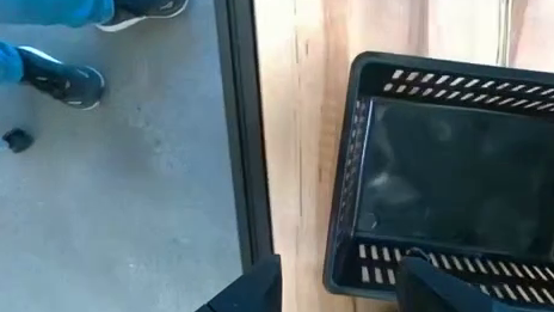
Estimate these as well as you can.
Prompt: Could you estimate how far the black basket @ 506,176 is from the fingertips of the gripper?
Response: 161 millimetres.

